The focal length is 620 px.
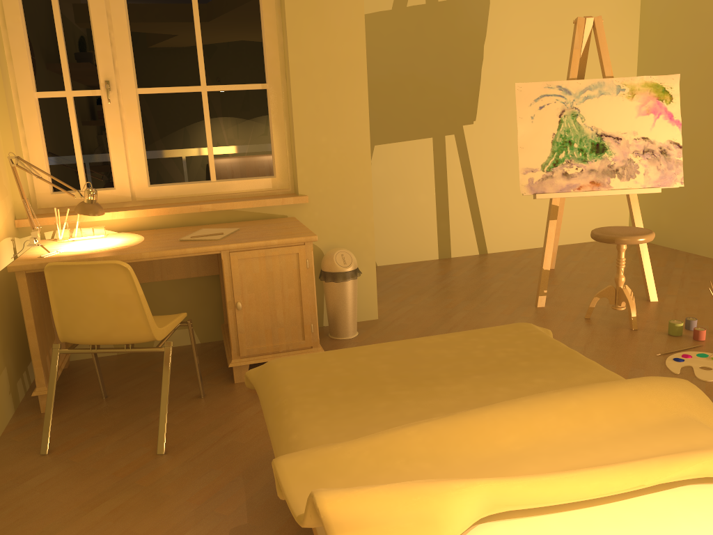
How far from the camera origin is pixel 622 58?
562 centimetres

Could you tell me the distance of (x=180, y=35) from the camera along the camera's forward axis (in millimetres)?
3480

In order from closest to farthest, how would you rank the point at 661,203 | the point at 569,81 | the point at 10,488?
the point at 10,488
the point at 569,81
the point at 661,203

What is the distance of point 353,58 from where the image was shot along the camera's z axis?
3607mm

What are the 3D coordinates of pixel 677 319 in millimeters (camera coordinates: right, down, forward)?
(1928, 312, 3713)

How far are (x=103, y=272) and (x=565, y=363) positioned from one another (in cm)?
176

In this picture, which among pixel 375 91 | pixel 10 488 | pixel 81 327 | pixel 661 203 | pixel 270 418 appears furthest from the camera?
pixel 661 203

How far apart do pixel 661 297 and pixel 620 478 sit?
3.12m

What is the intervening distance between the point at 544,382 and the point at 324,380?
71 centimetres

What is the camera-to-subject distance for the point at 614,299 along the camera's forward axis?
12.2ft

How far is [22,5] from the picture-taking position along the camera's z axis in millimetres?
3249

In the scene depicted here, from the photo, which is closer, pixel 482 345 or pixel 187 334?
pixel 482 345

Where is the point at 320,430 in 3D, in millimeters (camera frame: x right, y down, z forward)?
(-101, 459, 1736)

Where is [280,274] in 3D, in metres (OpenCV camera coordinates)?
(-0.38, 0.03, 3.07)

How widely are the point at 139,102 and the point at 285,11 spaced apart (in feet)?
3.18

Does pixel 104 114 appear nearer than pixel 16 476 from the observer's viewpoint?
No

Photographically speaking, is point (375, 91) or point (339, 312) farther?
point (375, 91)

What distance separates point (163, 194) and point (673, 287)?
11.5ft

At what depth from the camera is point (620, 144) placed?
3965mm

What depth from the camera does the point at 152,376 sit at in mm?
3270

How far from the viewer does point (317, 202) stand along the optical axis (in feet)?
12.2

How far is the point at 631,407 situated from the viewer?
5.63 ft

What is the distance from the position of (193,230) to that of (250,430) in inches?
49.6
